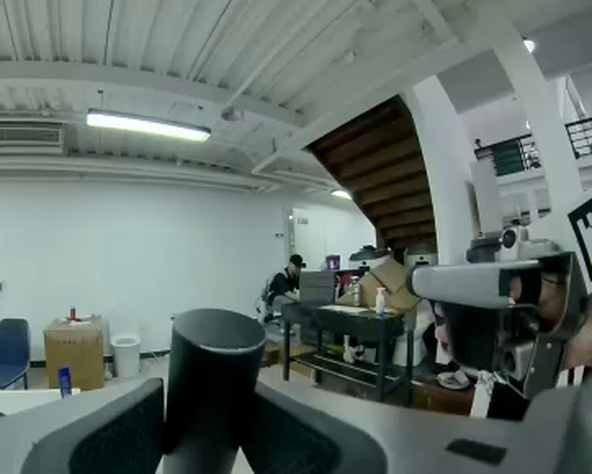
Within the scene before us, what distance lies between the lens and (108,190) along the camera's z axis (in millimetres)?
2588

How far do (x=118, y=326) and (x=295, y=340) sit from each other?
2.173m

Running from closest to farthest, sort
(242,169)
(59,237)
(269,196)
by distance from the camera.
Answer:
(59,237) → (242,169) → (269,196)

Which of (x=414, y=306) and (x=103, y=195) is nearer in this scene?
(x=414, y=306)

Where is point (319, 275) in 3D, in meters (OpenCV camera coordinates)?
(0.257, 0.401, 2.695)

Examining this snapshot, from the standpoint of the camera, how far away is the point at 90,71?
1277mm

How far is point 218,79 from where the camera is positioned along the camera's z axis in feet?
6.544

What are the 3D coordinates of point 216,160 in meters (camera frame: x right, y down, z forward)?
(-1.134, -1.181, 3.559)

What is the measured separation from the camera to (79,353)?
1501 millimetres

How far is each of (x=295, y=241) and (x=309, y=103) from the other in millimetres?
2559

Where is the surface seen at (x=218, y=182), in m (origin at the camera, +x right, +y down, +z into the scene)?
(-1.129, -0.854, 3.596)

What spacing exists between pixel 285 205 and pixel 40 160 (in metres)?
3.989

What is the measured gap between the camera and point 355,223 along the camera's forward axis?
20.391ft

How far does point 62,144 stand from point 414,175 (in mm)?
4097

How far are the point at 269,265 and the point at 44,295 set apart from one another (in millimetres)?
3459

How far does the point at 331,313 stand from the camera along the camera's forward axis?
1842mm

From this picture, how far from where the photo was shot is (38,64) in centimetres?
98.0

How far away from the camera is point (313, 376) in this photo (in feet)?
7.847

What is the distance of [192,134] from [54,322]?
2512mm

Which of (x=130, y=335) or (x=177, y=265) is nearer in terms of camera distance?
(x=130, y=335)

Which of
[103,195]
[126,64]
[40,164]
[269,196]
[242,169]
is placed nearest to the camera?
[126,64]

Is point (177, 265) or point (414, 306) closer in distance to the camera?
point (414, 306)

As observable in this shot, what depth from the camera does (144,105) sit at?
6.568 feet
